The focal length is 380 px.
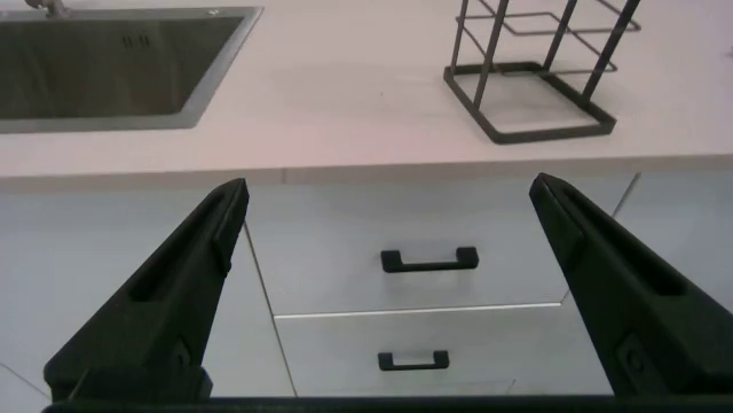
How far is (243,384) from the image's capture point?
54.8 centimetres

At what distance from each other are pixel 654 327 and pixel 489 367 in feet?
1.821

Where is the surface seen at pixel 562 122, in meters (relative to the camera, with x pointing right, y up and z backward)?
(0.203, 0.087, -0.387)

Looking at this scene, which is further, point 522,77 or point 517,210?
point 522,77

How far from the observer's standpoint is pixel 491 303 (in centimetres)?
44.4

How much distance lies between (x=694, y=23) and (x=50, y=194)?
3.342 ft

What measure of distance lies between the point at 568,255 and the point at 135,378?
108mm

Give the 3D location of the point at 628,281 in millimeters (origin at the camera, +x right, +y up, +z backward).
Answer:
(59, -17, -83)

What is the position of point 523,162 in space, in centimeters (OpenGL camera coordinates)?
(13.9, 3.9, -33.2)

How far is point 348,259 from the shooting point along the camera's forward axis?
0.371 meters

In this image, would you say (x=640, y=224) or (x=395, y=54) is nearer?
(x=640, y=224)

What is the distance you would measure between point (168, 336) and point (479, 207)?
301 mm

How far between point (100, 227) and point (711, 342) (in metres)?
0.389

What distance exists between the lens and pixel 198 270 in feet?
0.297

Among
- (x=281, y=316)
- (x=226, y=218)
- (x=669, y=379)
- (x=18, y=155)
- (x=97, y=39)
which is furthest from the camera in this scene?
(x=97, y=39)

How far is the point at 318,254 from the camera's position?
0.362 m

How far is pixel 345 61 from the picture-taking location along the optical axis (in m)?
0.510

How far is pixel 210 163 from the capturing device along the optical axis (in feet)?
1.072

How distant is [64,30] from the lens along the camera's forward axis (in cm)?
60.1

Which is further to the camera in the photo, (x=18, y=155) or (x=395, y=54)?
(x=395, y=54)

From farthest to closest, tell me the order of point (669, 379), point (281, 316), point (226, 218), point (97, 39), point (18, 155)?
point (97, 39) → point (281, 316) → point (18, 155) → point (226, 218) → point (669, 379)

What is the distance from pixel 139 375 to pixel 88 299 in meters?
0.425

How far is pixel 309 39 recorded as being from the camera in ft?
1.885
